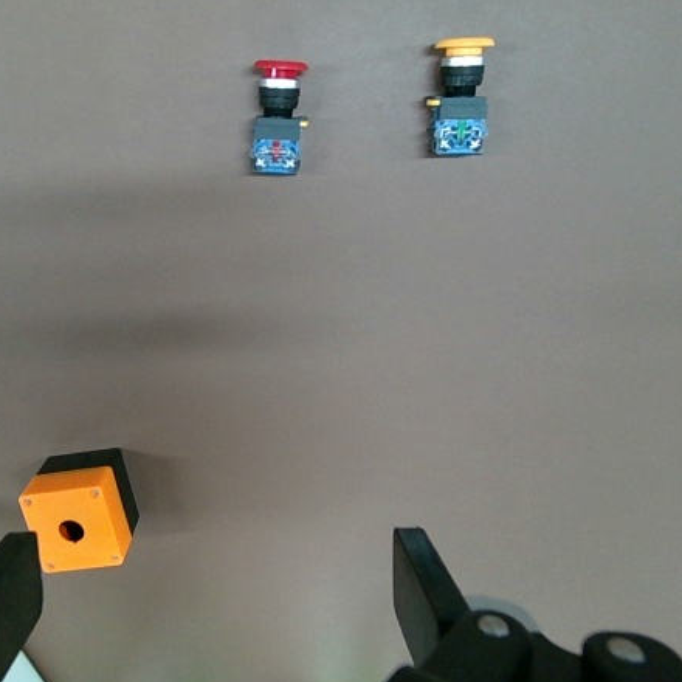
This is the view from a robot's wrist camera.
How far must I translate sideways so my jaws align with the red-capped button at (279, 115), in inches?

Should be 1.2 in to the right.

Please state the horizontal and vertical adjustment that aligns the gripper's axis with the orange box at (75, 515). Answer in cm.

Move the gripper 13.5 cm to the left and 13.7 cm down.

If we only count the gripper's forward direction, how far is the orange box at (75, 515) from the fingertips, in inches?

Approx. 12.5 in.

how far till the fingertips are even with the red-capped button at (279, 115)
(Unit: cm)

Roughly 28.5 cm.

